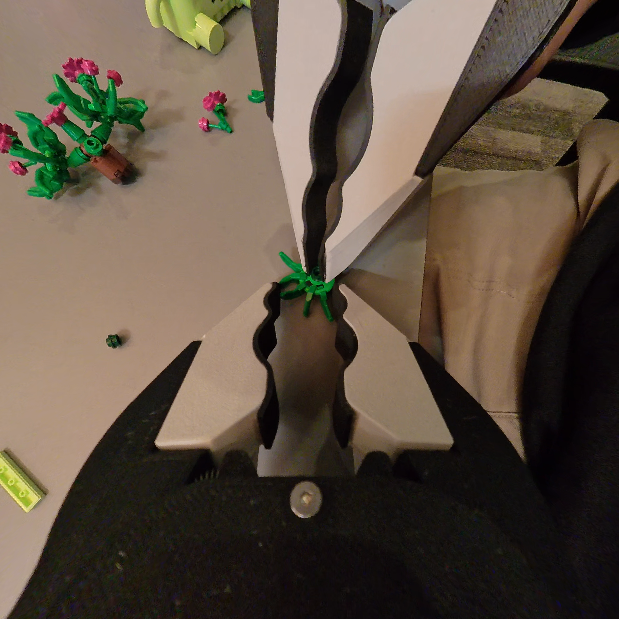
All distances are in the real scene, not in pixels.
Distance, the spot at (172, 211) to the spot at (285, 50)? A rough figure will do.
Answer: Approx. 4 in
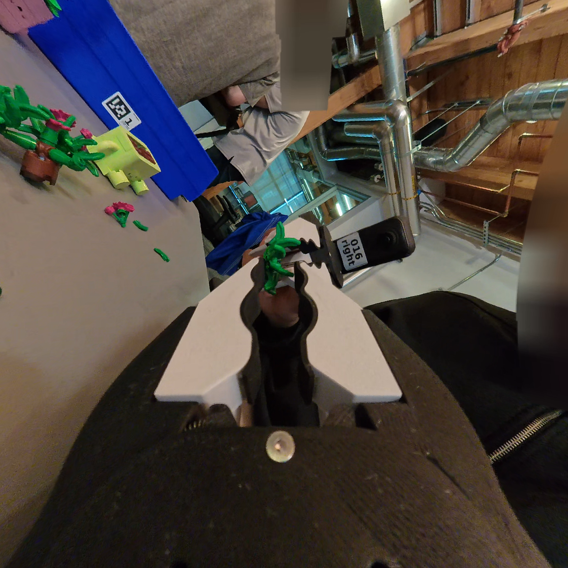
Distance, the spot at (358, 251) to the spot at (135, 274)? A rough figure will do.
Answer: Approx. 9 in
